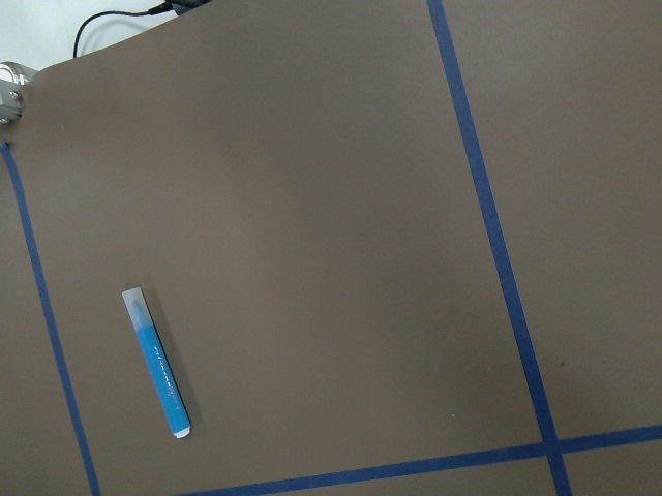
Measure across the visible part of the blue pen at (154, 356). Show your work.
Actual span ≈ 13.3 cm
Endpoints: (129, 289), (184, 436)
Span in the image = √((184 - 129)² + (436 - 289)²) = 157 px
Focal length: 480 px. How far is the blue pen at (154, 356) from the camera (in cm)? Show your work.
Depth = focal length · actual span / span in the image = 480 · 13.3 / 157 = 40.7 cm
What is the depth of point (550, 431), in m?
0.336
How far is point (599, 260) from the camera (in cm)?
32.4
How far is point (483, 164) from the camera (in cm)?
34.1
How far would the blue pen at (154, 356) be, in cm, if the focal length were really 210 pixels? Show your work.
Depth = focal length · actual span / span in the image = 210 · 13.3 / 157 = 17.8 cm
